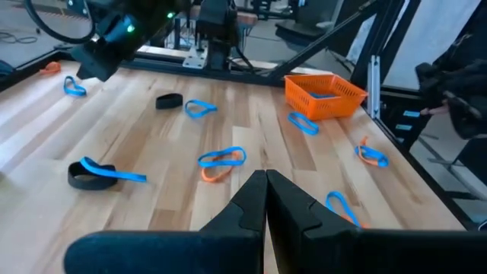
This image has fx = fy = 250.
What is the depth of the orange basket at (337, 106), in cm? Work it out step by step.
Real size ≈ 16.9 cm
Edges: (285, 98), (367, 95)
Apparent size = √((367 − 285)² + (98 − 95)²) = 82 px
Depth = focal length × real size / apparent size = 250 × 16.9 / 82 = 51.5 cm
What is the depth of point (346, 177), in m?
0.375
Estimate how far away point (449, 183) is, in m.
1.785
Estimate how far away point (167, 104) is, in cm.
45.7
